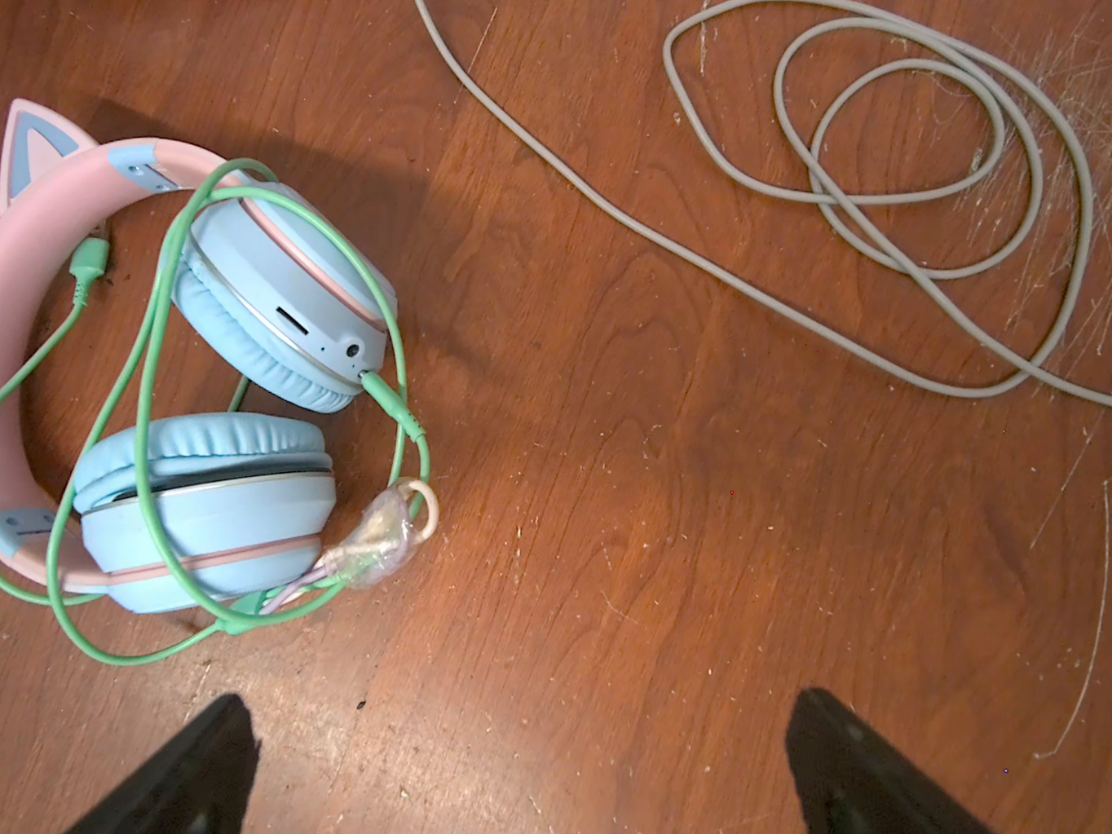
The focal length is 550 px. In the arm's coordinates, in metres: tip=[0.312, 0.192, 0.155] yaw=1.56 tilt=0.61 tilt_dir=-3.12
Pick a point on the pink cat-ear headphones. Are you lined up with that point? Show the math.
Pink cat-ear headphones: at (201, 528)
Spot straight below the gripper: (520, 583)
Offset right in the image ≈ -0.098 m
Offset up in the image ≈ 0.026 m
Image right, in the arm's axes = (cos(yaw), sin(yaw)) = (cos(1.56), sin(1.56)) = (0.011, 1.000)
Image up, in the arm's axes = (-sin(yaw), cos(yaw)) = (-1.000, 0.011)
Move = offset right * image right + offset up * image up = -0.098 * (0.011, 1.000) + 0.026 * (-1.000, 0.011) = (-0.027, -0.098) m
Goal = tip + move = (0.312, 0.192) + (-0.027, -0.098) = (0.285, 0.094) m
Length of the move = sqrt((-0.027)^2 + (-0.098)^2) = 0.102 m
Lined up (within 0.02 m)? 0.102 >= 0.02, so no
